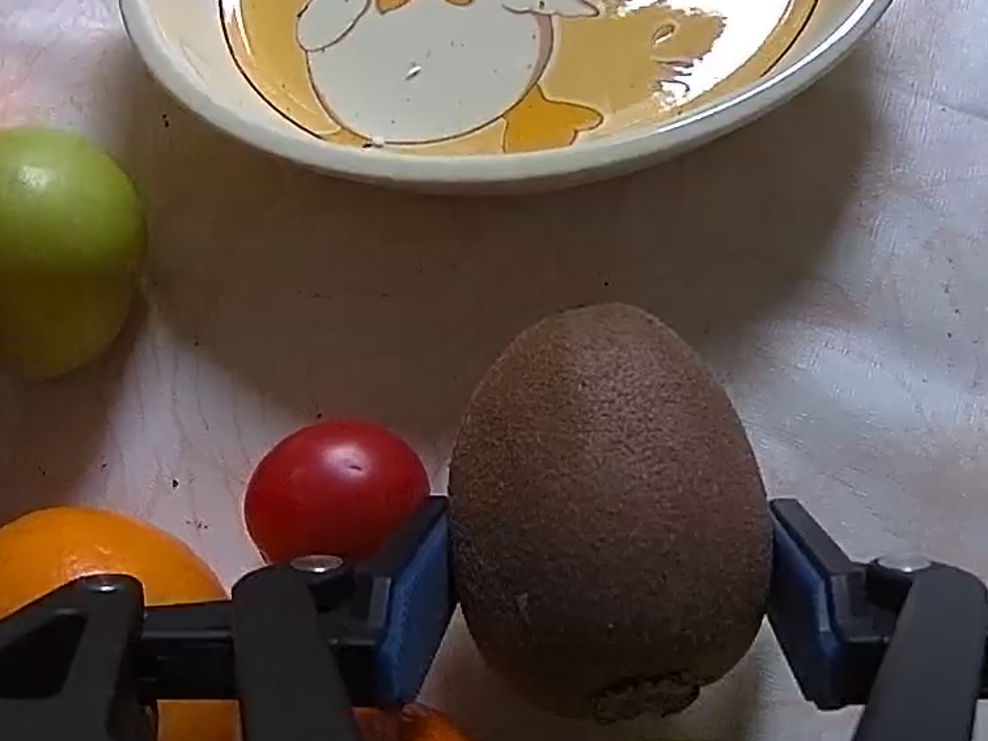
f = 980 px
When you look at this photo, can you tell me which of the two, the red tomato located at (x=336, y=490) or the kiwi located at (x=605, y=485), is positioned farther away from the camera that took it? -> The red tomato
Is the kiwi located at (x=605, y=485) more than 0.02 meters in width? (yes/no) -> Yes
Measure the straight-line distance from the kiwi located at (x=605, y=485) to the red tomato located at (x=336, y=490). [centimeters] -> 6.3 centimeters
